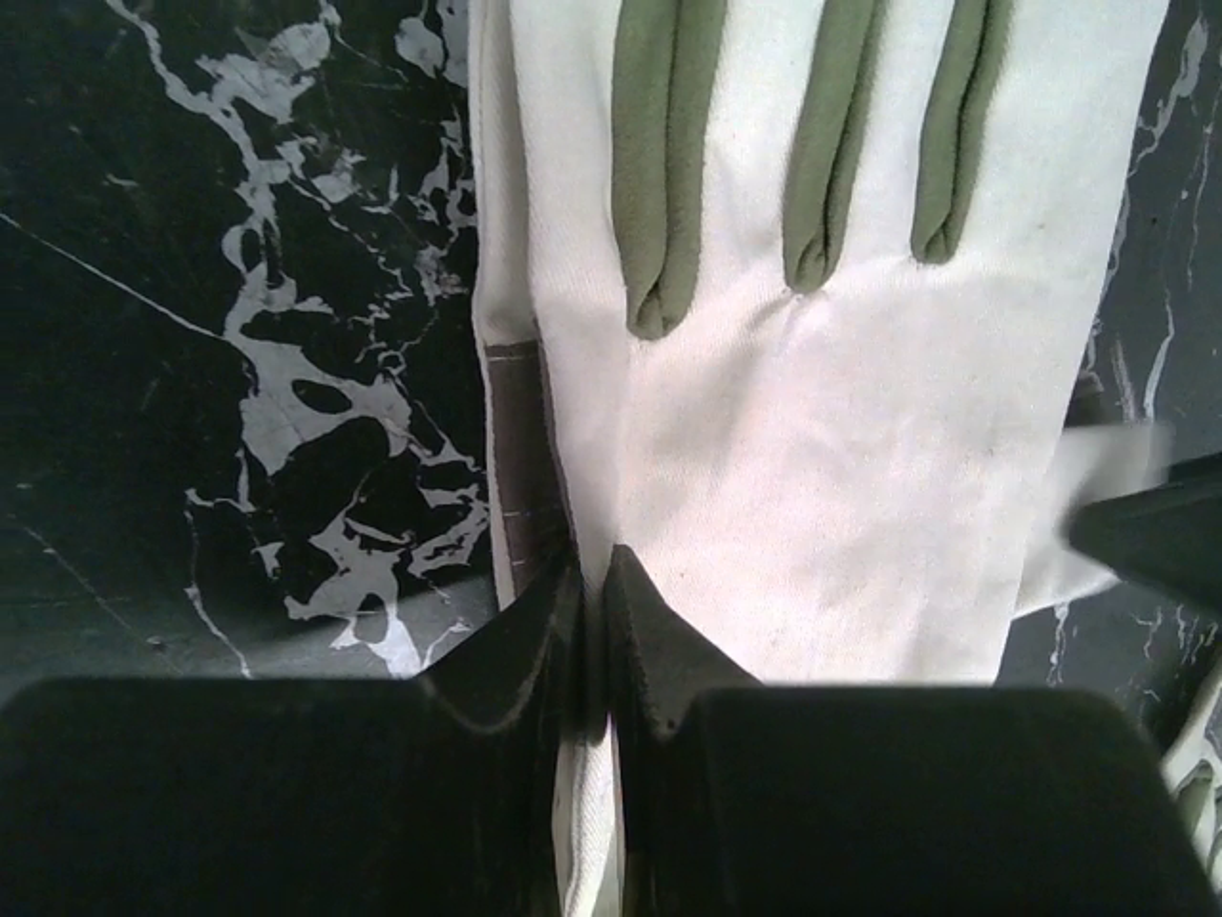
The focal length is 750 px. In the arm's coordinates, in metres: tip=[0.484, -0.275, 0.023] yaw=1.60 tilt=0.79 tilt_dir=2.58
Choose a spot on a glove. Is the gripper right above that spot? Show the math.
Glove: at (795, 237)
Spot straight below the gripper: (581, 551)
Gap right in the picture ≈ 0.048 m
Gap up in the picture ≈ 0.063 m
Picture right, in the arm's axes = (cos(yaw), sin(yaw)) = (cos(1.60), sin(1.60)) = (-0.029, 1.000)
Picture up, in the arm's axes = (-sin(yaw), cos(yaw)) = (-1.000, -0.029)
Move = gap right · picture right + gap up · picture up = 0.048 · (-0.029, 1.000) + 0.063 · (-1.000, -0.029) = (-0.064, 0.046) m
Target = tip + move = (0.484, -0.275) + (-0.064, 0.046) = (0.420, -0.229) m
Distance to move = √((-0.064)² + 0.046²) = 0.079 m
Lined up (within 0.02 m)? 0.079 ≥ 0.02, so no
